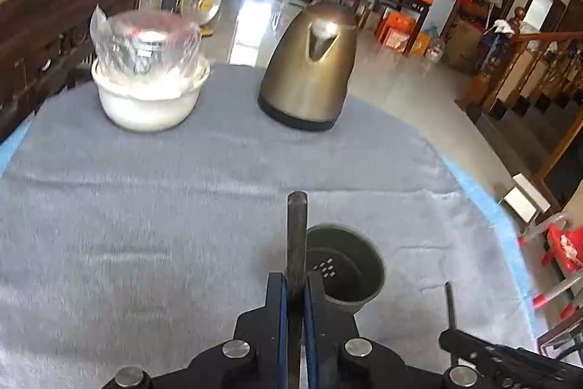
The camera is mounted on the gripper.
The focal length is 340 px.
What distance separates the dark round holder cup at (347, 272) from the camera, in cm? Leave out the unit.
31.0
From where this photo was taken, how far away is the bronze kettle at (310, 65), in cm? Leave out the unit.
56.1
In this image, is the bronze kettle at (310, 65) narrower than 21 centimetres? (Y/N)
Y
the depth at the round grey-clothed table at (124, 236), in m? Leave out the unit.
0.345
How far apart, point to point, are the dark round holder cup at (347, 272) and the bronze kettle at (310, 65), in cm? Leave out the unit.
39.0
